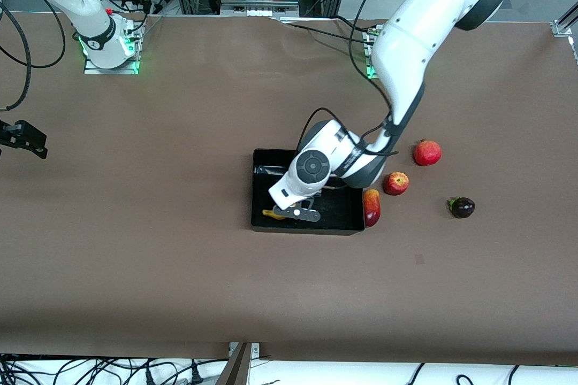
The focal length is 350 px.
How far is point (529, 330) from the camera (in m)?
0.98
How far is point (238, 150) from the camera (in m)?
1.16
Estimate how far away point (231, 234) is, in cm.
107.1
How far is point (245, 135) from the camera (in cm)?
118.1
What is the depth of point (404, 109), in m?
0.69
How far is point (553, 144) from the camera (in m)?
1.17
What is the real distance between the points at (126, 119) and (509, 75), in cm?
137.0
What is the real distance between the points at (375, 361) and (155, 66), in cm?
119.2
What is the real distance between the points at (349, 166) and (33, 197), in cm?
97.5
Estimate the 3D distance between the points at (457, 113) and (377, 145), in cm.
66.9
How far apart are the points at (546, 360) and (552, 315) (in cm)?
12.7
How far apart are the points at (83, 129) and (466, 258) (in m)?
1.29
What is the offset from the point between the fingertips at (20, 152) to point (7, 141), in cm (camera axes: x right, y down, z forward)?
2.9, -0.9, -7.9
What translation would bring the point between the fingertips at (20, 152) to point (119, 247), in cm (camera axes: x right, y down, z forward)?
5.2, 24.5, 37.3
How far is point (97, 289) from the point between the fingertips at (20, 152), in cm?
49.2
